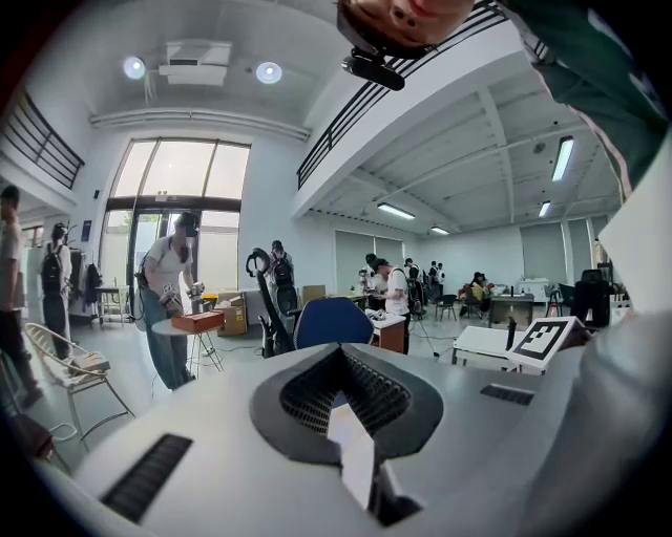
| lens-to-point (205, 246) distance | 274 centimetres |
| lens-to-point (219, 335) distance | 202 centimetres |
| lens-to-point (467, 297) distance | 310 centimetres |
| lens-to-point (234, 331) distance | 213 centimetres |
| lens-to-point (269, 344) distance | 90 centimetres |
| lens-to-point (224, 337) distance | 199 centimetres |
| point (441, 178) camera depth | 226 centimetres |
